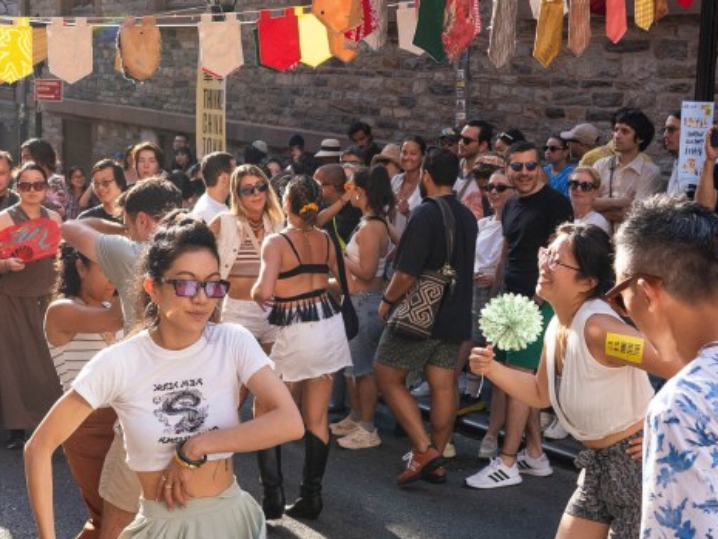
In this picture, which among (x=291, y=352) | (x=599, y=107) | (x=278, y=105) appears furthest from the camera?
(x=278, y=105)

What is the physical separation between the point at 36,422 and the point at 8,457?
11.4 inches

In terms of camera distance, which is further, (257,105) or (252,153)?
(257,105)

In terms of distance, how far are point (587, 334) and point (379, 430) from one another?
444cm

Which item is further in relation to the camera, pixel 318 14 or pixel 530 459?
pixel 318 14

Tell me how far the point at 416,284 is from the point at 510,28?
488 centimetres

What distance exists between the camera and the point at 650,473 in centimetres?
242

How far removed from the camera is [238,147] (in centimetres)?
1825

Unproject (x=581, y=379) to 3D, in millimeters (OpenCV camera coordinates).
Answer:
(780, 388, 4517)

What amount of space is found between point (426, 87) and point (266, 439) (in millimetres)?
11154

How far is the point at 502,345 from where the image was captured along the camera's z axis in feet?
16.3

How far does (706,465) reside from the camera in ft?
7.68

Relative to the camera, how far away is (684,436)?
2.36 metres

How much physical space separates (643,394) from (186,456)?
182 centimetres

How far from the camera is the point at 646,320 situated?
2683mm

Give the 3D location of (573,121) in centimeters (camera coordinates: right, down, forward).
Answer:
(206, -143, 1237)

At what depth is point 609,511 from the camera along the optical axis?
4.31 metres

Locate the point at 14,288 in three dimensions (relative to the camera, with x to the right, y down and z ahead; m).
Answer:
(-2.26, 0.12, 8.11)

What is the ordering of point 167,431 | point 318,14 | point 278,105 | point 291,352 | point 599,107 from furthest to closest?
point 278,105
point 599,107
point 318,14
point 291,352
point 167,431

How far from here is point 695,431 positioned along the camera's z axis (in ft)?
7.76

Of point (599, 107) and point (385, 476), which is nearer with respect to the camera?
point (385, 476)

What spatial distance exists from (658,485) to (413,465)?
16.4 feet

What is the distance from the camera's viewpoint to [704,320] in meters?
2.57
